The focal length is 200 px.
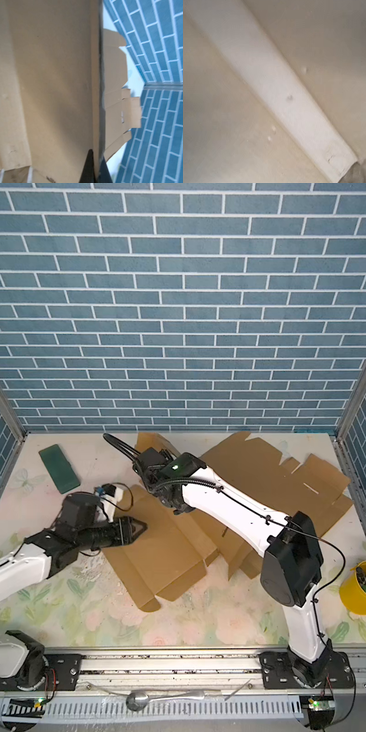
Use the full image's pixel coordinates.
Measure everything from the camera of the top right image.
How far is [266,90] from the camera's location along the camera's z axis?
0.778 feet

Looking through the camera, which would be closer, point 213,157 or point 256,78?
point 213,157

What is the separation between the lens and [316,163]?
0.834ft

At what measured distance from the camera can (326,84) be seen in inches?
8.92

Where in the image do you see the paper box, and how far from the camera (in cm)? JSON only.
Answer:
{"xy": [228, 107], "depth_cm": 21.2}

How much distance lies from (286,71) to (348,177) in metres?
0.17

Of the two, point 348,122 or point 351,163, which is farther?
point 351,163

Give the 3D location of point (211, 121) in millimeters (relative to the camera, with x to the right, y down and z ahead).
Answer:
(-62, 30, 197)

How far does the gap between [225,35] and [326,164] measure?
201 mm

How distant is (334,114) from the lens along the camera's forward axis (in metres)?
0.24

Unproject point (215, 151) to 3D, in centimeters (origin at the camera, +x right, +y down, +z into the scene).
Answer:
(-5.8, 5.6, 19.0)

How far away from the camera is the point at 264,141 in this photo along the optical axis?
222 millimetres

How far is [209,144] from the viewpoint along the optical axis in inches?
7.46

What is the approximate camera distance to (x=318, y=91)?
237 millimetres

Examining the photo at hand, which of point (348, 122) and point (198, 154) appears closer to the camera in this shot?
point (198, 154)

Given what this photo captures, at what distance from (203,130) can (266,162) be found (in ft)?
0.24

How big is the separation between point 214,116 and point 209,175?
0.05 m

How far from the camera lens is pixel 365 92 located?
210 millimetres
